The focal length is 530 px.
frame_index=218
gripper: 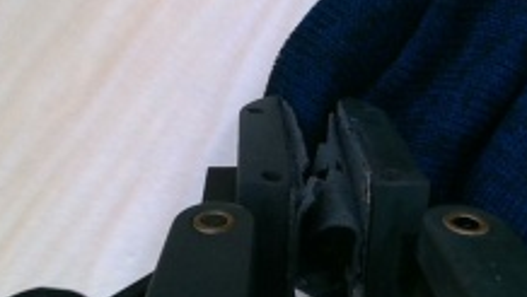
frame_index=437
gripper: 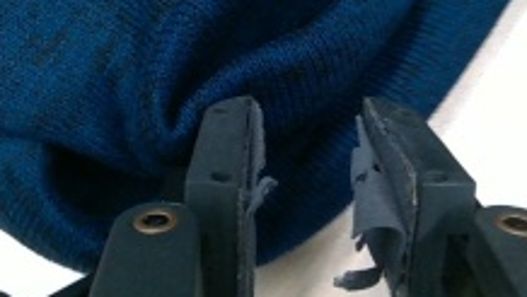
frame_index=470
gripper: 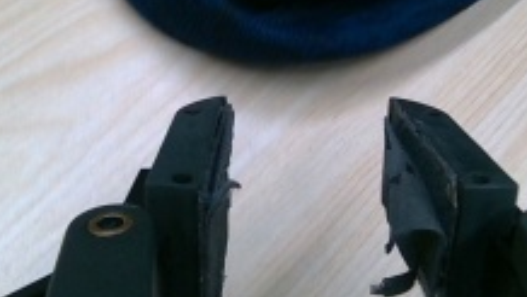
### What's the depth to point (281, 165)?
16.2 cm.

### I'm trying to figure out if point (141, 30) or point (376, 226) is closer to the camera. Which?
Point (376, 226).

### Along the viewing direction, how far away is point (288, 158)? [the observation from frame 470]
16.3 cm.

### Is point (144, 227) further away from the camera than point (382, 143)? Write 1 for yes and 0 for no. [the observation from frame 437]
0

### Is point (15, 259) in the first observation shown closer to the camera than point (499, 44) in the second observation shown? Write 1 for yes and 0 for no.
0

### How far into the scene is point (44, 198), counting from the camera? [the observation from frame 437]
10.8 cm.

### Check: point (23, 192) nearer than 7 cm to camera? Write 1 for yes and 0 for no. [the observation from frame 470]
0

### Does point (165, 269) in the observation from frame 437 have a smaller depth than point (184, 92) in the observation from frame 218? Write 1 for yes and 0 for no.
1

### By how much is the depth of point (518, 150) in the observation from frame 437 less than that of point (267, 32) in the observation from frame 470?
3.1 cm.

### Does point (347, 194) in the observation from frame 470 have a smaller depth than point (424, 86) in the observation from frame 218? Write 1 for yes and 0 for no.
0

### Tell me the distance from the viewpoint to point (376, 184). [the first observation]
7.7 cm.

